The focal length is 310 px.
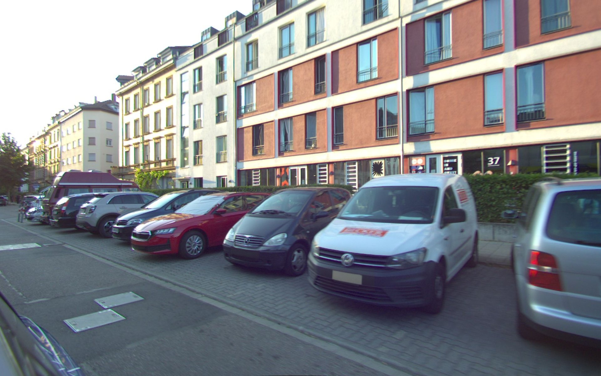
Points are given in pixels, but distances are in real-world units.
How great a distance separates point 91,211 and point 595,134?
18.5m

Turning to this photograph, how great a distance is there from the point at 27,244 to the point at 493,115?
18697mm

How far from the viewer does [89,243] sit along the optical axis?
9.55 meters

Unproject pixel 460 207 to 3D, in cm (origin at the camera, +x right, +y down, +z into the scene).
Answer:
(228, 28, 431)

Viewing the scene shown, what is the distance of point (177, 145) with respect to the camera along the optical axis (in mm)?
33035

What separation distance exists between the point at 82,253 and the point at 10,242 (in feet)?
13.5

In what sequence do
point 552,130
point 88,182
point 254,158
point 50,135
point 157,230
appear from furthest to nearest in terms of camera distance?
point 50,135
point 254,158
point 88,182
point 552,130
point 157,230

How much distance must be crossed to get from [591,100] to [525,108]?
2120mm

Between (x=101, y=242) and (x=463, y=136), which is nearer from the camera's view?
(x=101, y=242)

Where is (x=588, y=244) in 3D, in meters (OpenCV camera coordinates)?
(2.31, 0.44, 2.47)

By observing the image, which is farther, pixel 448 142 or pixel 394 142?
pixel 394 142

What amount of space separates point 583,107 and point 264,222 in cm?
1397

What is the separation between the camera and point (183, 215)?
740cm

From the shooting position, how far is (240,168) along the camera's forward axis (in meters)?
26.2

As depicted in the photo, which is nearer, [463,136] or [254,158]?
[463,136]

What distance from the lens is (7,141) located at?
151 feet

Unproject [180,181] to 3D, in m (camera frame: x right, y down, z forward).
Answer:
(-12.07, -0.54, 32.60)

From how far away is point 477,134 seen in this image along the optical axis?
14682 mm

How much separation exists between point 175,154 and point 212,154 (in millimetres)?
6967

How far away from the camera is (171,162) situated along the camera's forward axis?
34.0m

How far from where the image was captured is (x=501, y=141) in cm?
1405

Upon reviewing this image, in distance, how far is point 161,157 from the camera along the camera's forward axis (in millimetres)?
35696

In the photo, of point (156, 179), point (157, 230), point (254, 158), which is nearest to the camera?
point (157, 230)
